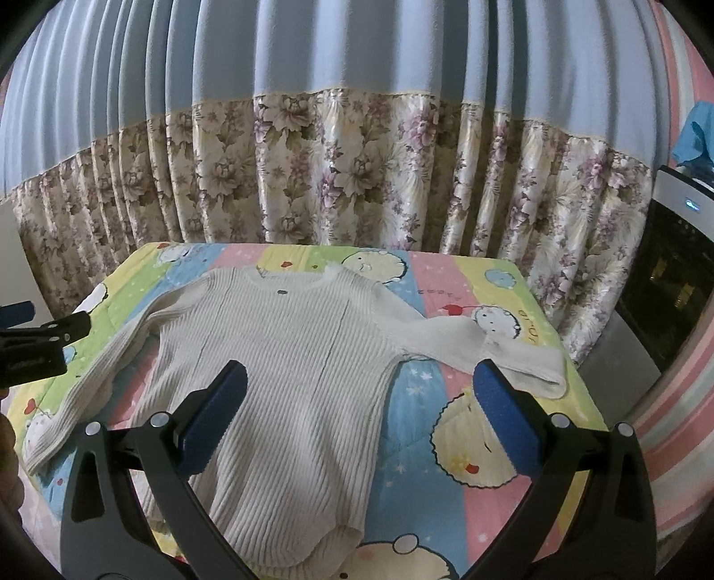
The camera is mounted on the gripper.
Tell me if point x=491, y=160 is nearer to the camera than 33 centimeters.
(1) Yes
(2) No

(2)

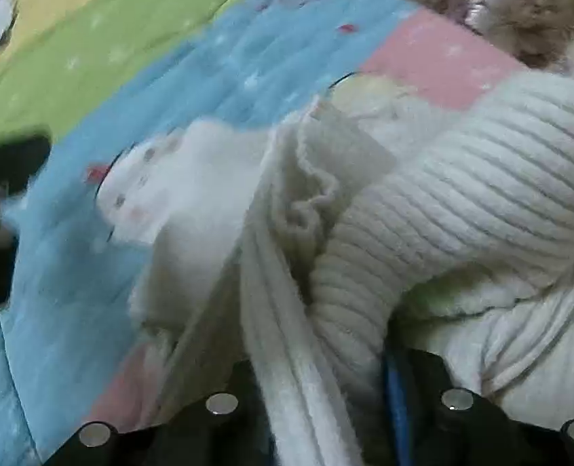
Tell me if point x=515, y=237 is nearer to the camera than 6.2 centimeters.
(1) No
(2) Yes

(1)

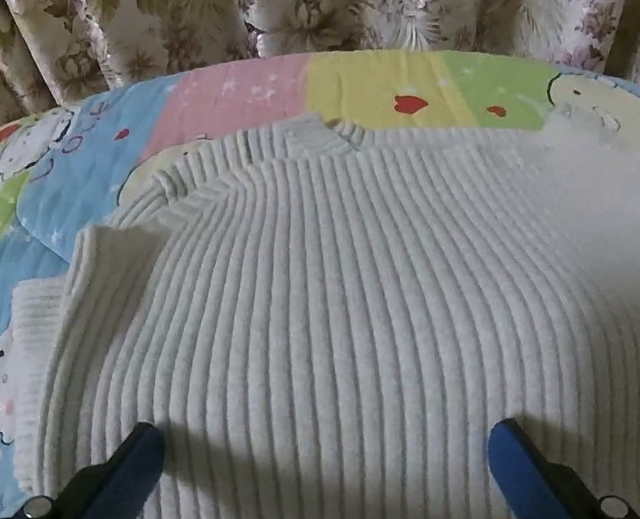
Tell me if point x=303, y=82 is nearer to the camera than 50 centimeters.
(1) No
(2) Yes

(2)

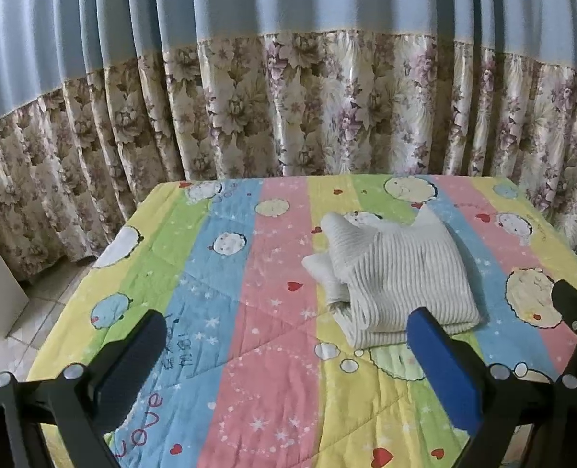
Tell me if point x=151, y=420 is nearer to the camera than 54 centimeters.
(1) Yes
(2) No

(1)

